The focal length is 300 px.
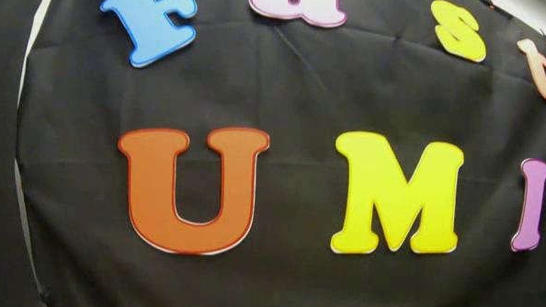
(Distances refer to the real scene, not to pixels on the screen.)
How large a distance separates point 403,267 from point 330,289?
18.6 cm

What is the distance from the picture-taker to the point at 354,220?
0.607m

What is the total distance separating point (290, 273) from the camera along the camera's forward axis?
58.7 centimetres

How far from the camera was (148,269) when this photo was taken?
1.861 feet

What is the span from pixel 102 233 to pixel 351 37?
798 millimetres

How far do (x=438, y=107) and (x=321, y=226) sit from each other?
445 millimetres

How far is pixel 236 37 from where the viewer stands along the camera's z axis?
2.146 feet

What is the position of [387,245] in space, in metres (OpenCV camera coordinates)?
(0.267, 0.219, 0.602)

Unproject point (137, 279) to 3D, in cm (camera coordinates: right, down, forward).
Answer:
(-31.1, 31.9, 56.0)

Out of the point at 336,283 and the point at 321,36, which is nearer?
the point at 336,283

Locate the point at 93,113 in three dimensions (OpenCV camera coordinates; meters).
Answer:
(-0.419, -0.137, 0.614)

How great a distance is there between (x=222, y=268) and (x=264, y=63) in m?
0.530

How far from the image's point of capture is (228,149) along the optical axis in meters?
0.623

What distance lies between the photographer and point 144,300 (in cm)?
55.2

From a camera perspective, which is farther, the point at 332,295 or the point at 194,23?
the point at 194,23

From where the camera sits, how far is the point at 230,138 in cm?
62.6

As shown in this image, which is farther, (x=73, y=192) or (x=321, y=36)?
(x=321, y=36)

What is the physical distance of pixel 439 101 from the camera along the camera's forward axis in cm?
63.7

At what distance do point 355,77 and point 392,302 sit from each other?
0.601 meters

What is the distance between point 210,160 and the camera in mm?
621

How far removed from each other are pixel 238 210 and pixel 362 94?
410 millimetres
